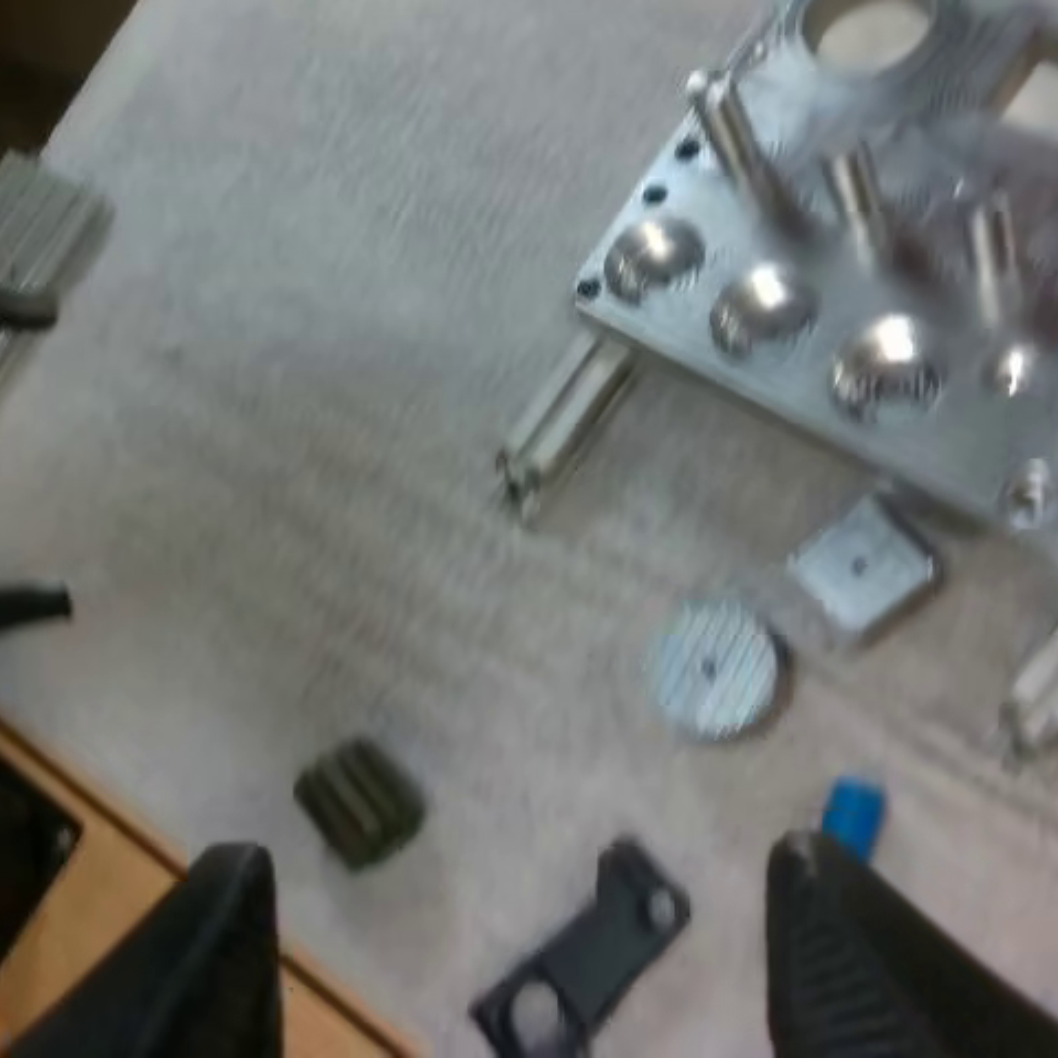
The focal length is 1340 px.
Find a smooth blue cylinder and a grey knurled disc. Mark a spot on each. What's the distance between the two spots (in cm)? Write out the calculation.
Smooth blue cylinder: pixel (854, 816), depth ≈ 47.9 cm
Grey knurled disc: pixel (715, 666), depth ≈ 50.1 cm
Offset in the image plane ≈ 6.8 cm
Depth offset = 50.1 - 47.9 = 2.2 cm
Total distance = sqrt(offset in the image plane^2 + depth offset^2) = sqrt(6.8^2 + 2.2^2) = 7.1 cm
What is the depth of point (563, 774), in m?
0.543
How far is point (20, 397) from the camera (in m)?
0.731
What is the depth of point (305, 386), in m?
0.655
